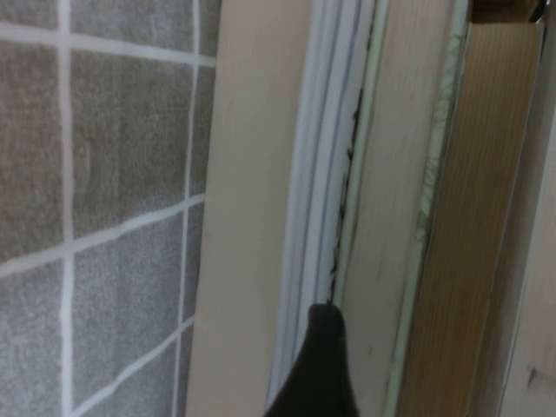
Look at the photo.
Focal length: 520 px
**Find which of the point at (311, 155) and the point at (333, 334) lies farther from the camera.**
point at (311, 155)

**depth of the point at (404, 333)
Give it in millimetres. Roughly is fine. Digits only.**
139

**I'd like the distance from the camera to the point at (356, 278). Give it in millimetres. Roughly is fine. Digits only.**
137

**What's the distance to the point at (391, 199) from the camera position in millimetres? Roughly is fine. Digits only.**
133

